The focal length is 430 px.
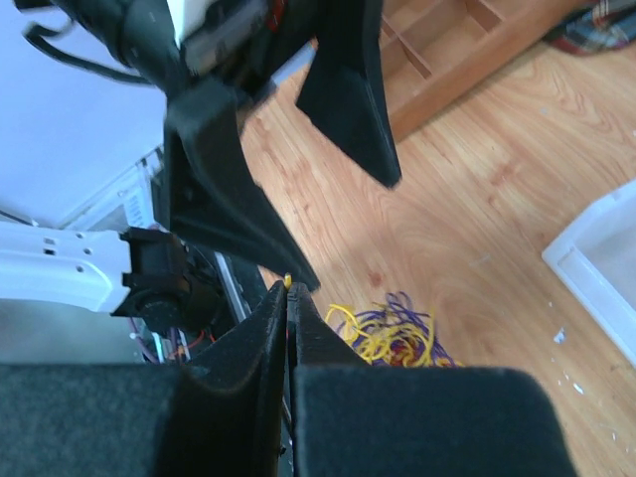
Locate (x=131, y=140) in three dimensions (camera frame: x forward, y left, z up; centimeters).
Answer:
(66.3, 29.4, 15.4)

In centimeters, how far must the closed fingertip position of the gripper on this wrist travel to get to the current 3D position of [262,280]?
37.2

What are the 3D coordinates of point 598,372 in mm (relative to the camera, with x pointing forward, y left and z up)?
(346, -226, -107)

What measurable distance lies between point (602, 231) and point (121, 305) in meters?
0.421

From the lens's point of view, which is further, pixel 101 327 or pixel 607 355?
pixel 101 327

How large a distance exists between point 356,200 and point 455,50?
0.213 metres

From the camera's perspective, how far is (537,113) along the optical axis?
45.0 cm

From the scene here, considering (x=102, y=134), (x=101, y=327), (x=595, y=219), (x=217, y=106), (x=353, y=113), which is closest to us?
(x=217, y=106)

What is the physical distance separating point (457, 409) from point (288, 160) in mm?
549

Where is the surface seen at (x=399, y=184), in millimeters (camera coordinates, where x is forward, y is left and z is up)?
(483, -92, 61)

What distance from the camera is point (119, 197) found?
0.679m

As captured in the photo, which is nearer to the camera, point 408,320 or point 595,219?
point 595,219

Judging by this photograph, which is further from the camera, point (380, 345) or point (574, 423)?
point (380, 345)

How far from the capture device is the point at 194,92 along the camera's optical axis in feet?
0.430

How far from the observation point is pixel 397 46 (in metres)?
0.504

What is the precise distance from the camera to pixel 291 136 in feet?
1.899

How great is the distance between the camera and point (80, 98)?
22.80 inches

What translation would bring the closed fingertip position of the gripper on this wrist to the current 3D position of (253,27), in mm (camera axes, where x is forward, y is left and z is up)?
(10, 15, 98)

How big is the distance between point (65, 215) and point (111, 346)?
0.286 m

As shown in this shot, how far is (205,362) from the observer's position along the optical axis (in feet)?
0.258

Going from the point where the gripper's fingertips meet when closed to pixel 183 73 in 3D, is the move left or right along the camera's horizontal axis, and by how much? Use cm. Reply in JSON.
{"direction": "left", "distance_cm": 3.8}

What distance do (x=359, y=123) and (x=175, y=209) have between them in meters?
0.109

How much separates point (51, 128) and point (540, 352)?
2.178ft

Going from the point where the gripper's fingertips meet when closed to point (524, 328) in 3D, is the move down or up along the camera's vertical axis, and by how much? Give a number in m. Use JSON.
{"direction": "down", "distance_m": 0.061}

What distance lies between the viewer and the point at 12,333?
0.665 meters

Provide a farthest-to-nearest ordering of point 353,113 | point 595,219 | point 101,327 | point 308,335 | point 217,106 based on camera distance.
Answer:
point 101,327 > point 595,219 > point 353,113 > point 217,106 > point 308,335

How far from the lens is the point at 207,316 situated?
48.7 centimetres
